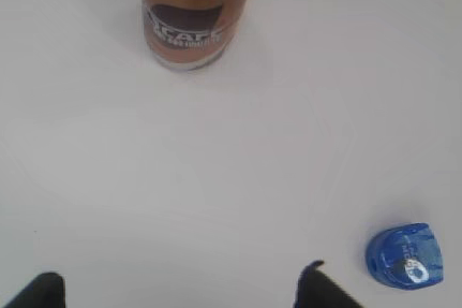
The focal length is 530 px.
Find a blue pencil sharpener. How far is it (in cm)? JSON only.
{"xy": [406, 258], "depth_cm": 30.7}
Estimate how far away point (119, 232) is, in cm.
32.6
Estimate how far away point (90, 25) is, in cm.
34.2
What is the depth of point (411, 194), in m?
0.33
